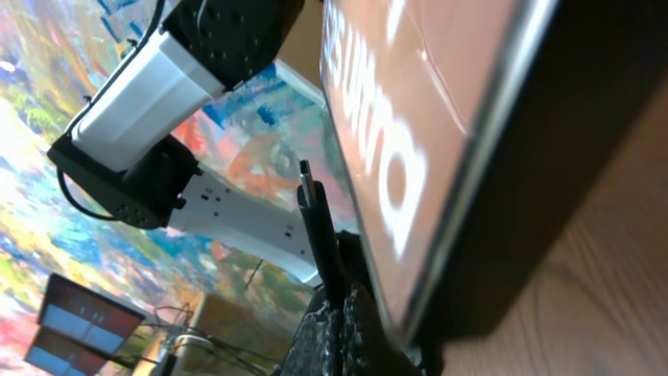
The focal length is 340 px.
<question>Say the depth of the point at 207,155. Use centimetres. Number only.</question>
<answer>107.8</answer>
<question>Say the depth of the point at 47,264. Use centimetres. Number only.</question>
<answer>153.8</answer>
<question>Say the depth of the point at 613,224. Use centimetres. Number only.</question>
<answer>34.8</answer>
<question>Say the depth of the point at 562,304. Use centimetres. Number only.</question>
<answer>34.7</answer>
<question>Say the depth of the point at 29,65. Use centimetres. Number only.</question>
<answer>92.5</answer>
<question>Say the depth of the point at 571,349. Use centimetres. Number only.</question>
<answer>32.0</answer>
